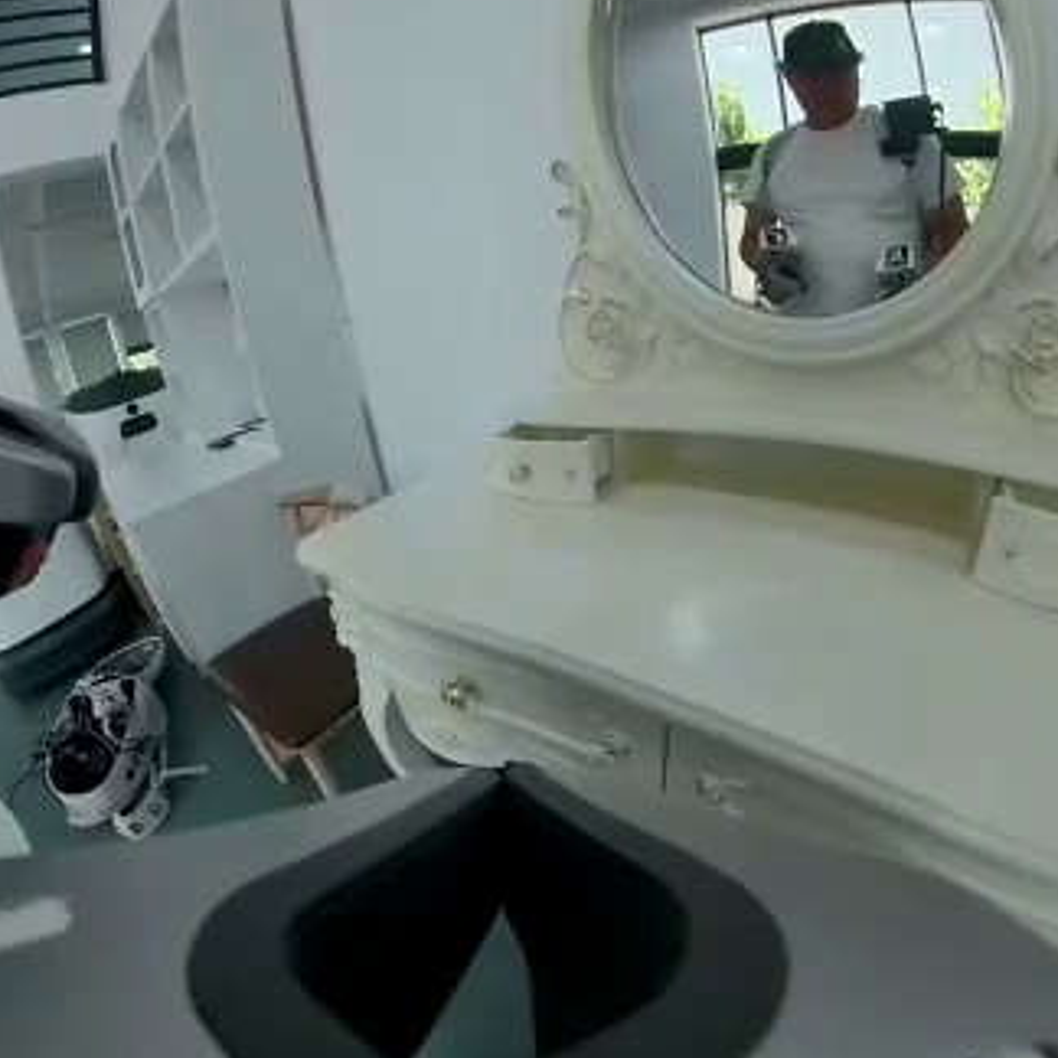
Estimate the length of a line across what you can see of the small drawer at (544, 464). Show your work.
Physical size ≈ 15.4 cm
Edge pixels: (488, 460), (608, 469)
Size in pixels = sqrt((608 - 488)^2 + (469 - 460)^2) = 120 px
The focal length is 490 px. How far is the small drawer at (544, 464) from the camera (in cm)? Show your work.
Distance from the camera = focal length * physical size / size in pixels = 490 * 15.4 / 120 = 62.9 cm
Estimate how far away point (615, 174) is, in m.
0.536
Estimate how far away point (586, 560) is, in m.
0.470
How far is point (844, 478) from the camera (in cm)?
51.4
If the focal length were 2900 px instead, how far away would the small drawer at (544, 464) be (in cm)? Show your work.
Distance from the camera = focal length * physical size / size in pixels = 2900 * 15.4 / 120 = 372.2 cm
